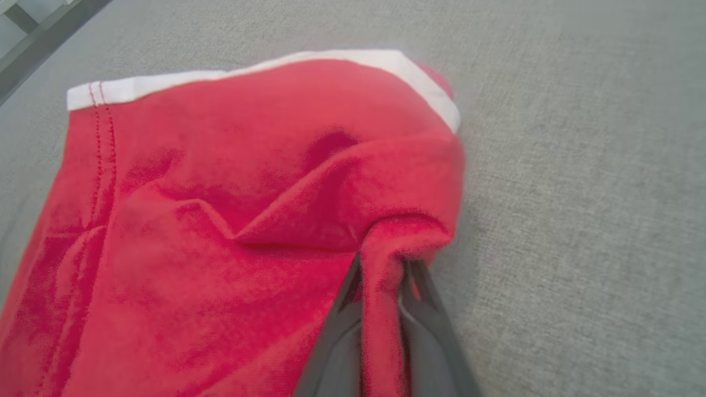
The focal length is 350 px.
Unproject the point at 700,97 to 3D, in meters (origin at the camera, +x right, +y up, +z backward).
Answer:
(0.122, 0.036, -0.114)

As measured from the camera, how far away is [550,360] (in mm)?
93

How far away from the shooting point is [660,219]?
0.323ft

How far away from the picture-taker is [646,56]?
132 millimetres

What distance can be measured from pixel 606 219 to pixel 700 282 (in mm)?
29

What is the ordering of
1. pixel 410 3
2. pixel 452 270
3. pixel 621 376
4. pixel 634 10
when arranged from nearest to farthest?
pixel 621 376 < pixel 452 270 < pixel 634 10 < pixel 410 3

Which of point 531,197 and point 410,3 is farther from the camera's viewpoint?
point 410,3

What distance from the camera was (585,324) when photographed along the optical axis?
0.094 meters

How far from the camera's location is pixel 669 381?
79 mm

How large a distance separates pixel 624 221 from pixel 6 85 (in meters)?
2.029

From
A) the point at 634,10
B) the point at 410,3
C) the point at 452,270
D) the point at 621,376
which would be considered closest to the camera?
the point at 621,376

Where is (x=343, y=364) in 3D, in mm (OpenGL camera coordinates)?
(-2, -31, -65)

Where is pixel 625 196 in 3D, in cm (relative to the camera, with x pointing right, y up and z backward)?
(8.8, 0.1, -10.6)

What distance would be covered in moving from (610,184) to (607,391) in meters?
0.065

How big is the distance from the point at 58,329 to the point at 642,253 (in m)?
0.198

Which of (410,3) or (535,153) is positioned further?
(410,3)

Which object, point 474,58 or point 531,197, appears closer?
point 531,197

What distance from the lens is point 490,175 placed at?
0.132 metres

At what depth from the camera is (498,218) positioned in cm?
12.1

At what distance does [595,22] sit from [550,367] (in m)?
0.152

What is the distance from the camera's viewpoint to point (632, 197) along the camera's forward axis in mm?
105

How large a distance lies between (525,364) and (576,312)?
0.022m

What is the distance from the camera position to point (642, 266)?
0.095 metres
